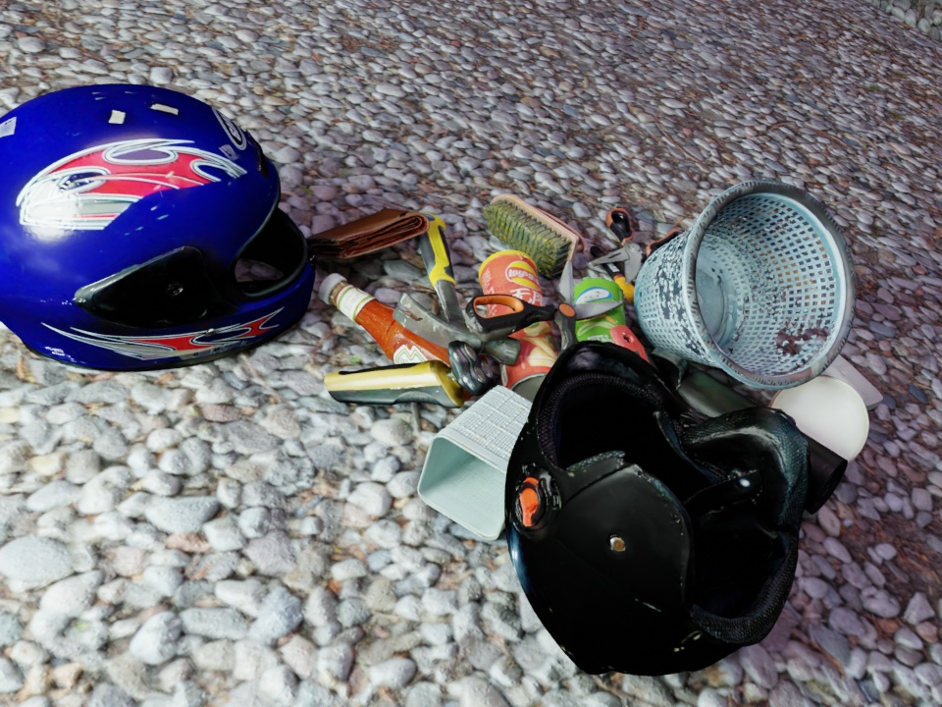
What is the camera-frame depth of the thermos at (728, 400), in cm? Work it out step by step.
Opposite edges: (655, 350), (826, 501)
Actual size parallel to the image plane ≈ 24.7 cm
Size in pixels = √((826 - 655)² + (501 - 350)²) = 228 px
Focal length ≈ 900 px
Depth = focal length × actual size / size in pixels = 900 × 24.7 / 228 = 97.5 cm
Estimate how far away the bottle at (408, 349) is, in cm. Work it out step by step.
Opposite edges: (320, 285), (489, 376)
Actual size parallel to the image plane ≈ 20.5 cm
Size in pixels = √((489 - 320)² + (376 - 285)²) = 192 px
Depth = focal length × actual size / size in pixels = 900 × 20.5 / 192 = 96.1 cm
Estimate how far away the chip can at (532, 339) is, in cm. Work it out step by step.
Opposite edges: (490, 255), (533, 398)
Actual size parallel to the image plane ≈ 16.9 cm
Size in pixels = √((533 - 490)² + (398 - 255)²) = 149 px
Depth = focal length × actual size / size in pixels = 900 × 16.9 / 149 = 102.1 cm
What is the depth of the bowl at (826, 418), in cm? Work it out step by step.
Opposite edges: (777, 393), (861, 450)
Actual size parallel to the image plane ≈ 11.7 cm
Size in pixels = √((861 - 777)² + (450 - 393)²) = 102 px
Depth = focal length × actual size / size in pixels = 900 × 11.7 / 102 = 103.2 cm
